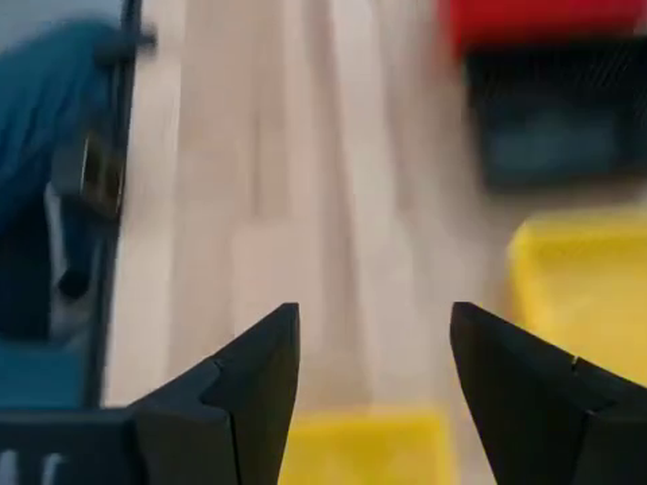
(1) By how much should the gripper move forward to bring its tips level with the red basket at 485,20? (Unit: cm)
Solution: 26.7 cm
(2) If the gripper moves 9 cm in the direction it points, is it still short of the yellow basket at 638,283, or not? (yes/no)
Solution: yes
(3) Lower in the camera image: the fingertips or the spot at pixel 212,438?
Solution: the spot at pixel 212,438
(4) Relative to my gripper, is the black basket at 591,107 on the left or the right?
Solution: right
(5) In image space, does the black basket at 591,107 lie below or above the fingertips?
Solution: above
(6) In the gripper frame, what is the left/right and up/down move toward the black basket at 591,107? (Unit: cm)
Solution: right: 19.3 cm, then up: 3.8 cm
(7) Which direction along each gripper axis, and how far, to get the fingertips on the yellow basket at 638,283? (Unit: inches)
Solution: right: 8.1 in, then down: 3.1 in, then forward: 7.2 in
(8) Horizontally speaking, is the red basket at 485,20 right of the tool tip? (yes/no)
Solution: yes
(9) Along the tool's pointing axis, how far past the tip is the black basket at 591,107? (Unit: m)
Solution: 0.263 m
